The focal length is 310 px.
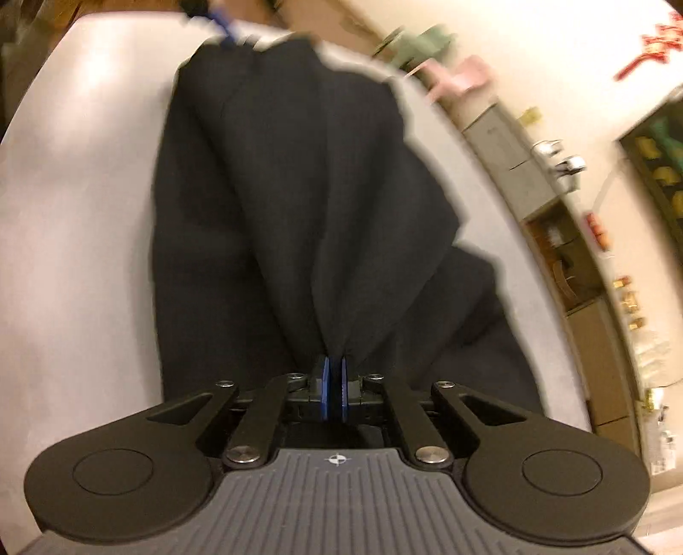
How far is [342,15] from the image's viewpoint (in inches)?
87.05

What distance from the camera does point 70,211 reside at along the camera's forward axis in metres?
0.154

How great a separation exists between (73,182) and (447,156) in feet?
1.658

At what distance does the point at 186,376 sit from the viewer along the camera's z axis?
0.463 ft

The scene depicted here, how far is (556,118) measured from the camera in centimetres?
131.1

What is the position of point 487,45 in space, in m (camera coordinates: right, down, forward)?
(1.017, -1.599, 1.494)

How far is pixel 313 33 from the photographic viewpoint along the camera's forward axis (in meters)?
1.616

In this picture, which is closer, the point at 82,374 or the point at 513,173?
the point at 82,374

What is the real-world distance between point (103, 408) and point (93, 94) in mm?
273

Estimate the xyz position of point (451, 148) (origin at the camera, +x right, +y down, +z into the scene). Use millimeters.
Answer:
(206, -242, 502)

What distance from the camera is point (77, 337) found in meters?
0.134

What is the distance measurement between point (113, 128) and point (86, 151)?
1.33 inches

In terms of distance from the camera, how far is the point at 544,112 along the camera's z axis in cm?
136.0

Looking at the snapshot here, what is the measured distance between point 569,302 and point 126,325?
5.341 ft

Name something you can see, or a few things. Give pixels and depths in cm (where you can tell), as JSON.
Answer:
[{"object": "black garment", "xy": [298, 192]}, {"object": "table", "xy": [77, 222], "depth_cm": 15.5}]

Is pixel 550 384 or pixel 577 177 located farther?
pixel 577 177

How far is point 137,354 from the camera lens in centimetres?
15.2

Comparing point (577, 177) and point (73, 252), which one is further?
point (577, 177)
